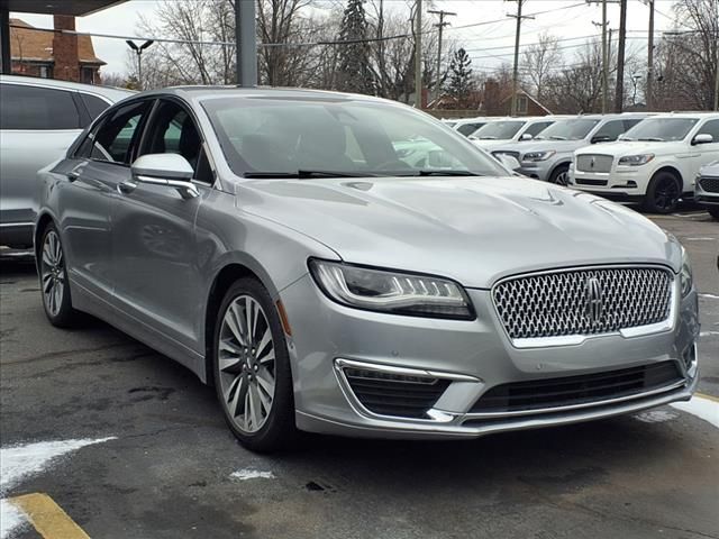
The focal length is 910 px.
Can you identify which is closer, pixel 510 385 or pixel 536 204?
pixel 510 385

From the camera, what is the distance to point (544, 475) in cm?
367

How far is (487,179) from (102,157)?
8.54ft

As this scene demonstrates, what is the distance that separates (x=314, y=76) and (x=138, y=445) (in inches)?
1888

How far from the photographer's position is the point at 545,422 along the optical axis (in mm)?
3412

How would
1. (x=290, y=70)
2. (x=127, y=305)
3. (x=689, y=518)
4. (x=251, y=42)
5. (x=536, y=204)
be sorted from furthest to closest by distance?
(x=290, y=70) > (x=251, y=42) > (x=127, y=305) > (x=536, y=204) > (x=689, y=518)

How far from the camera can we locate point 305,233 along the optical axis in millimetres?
3605

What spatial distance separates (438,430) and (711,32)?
53.2 metres

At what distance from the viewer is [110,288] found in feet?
17.5

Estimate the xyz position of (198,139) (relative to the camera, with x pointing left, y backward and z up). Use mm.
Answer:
(826, -4656, 665)

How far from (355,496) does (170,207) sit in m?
1.87

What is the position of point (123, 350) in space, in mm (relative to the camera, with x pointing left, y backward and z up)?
(1513, -5812, -521)

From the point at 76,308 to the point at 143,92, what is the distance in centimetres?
151

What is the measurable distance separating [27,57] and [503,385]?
58.7 metres

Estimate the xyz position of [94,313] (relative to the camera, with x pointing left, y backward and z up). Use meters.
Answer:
(1.67, -5.73, -0.28)

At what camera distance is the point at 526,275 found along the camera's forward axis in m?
3.38

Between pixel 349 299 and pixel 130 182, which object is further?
pixel 130 182

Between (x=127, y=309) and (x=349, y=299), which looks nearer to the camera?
(x=349, y=299)

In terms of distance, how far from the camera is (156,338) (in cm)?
476

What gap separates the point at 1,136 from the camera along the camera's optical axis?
833 cm

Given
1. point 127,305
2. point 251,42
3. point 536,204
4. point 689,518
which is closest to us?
point 689,518

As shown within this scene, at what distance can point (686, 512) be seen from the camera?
10.9 ft

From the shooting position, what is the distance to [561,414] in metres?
3.45
